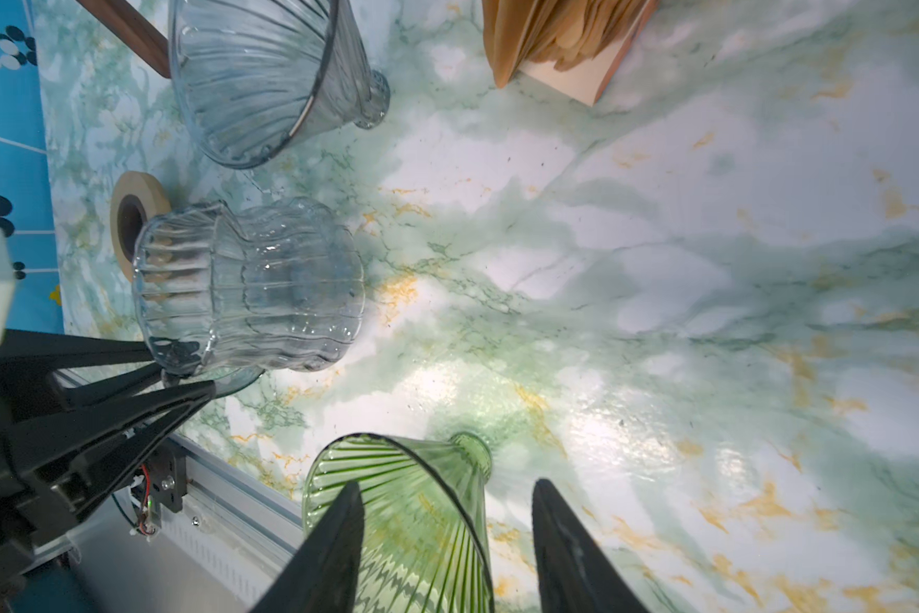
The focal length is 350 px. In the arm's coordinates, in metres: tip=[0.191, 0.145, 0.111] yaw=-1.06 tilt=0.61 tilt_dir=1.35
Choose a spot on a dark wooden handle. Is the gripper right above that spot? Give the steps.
Dark wooden handle: at (113, 19)
Where the gripper would land: (534, 386)
Error right in the picture ≈ -0.261 m
Error up in the picture ≈ 0.210 m
Picture right, in the arm's axes = (cos(yaw), sin(yaw)) = (cos(-1.06), sin(-1.06)) = (0.489, -0.872)
Picture up, in the arm's axes = (-sin(yaw), cos(yaw)) = (0.872, 0.489)
Move = error right × picture right + error up × picture up = -0.261 × (0.489, -0.872) + 0.210 × (0.872, 0.489) = (0.055, 0.330) m
Goal = tip + move = (0.191, 0.145) + (0.055, 0.330) = (0.246, 0.475) m
Distance to move = √(0.055² + 0.330²) = 0.335 m
Lined up (within 0.02 m)? 0.335 ≥ 0.02, so no
